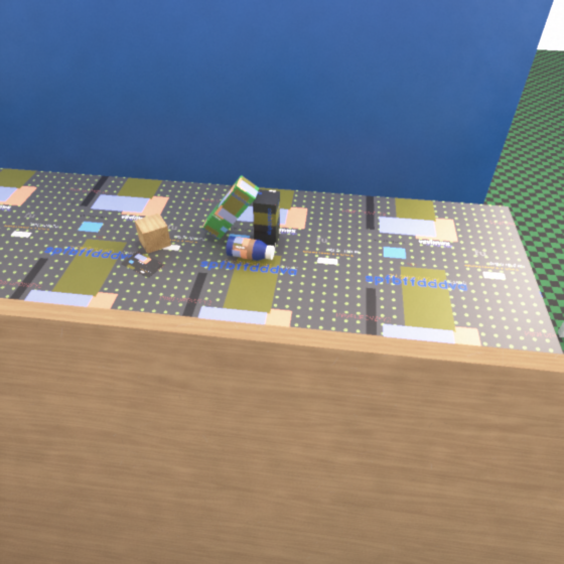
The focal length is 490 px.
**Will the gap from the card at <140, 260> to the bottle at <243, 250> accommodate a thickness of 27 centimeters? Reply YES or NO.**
NO

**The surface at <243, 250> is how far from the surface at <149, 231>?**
22 centimeters

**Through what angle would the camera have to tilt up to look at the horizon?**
43°

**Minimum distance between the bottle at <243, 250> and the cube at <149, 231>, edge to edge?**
14 centimeters

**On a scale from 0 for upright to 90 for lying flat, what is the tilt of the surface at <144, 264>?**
90°

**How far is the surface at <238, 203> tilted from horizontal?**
90°

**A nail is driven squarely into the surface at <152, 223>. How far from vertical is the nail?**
0°

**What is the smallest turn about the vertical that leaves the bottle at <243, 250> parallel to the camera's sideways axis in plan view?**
14°

